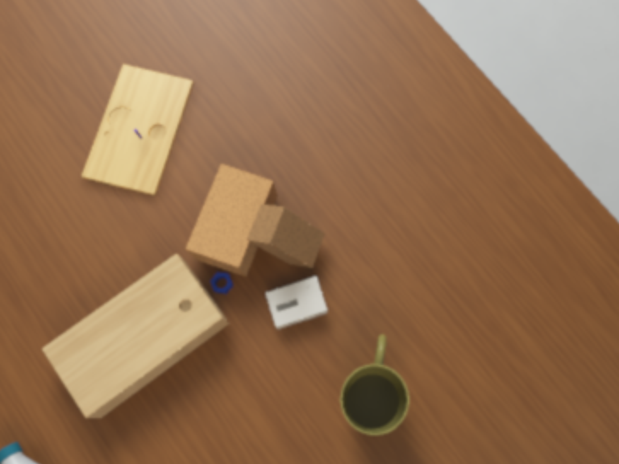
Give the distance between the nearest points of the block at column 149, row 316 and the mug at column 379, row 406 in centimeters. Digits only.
17.8
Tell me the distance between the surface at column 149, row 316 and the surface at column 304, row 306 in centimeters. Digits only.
19.8
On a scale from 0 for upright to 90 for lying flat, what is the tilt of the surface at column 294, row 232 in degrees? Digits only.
38
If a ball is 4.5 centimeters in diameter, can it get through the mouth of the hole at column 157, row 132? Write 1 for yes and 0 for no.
0
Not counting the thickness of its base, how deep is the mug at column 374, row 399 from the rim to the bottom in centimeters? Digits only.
10.3
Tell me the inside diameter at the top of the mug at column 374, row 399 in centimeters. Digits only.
7.6
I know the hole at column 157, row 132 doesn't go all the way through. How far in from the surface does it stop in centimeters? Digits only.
0.6
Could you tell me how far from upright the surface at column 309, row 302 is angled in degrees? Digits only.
90
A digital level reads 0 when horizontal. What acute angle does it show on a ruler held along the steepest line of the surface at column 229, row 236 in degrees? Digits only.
0
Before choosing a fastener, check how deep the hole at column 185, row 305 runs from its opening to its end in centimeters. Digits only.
0.8
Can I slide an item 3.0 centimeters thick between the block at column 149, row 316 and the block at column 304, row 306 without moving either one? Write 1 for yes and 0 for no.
1
